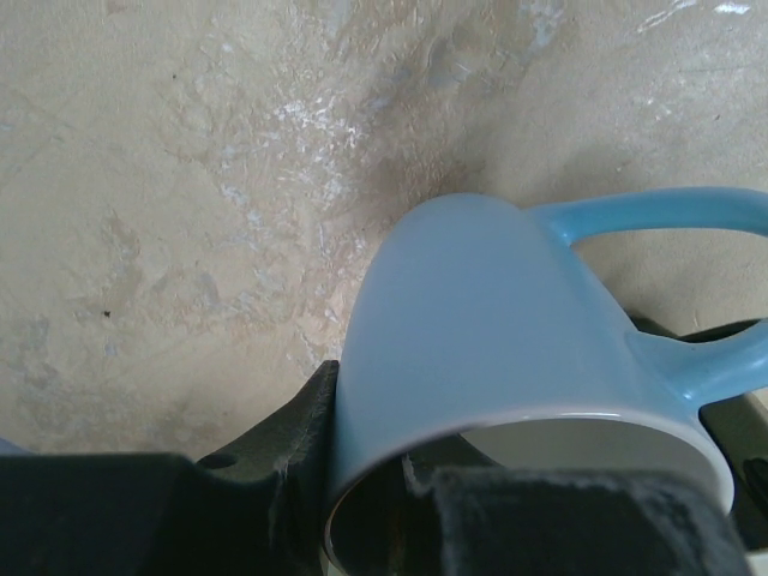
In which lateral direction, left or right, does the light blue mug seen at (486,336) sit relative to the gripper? Right.
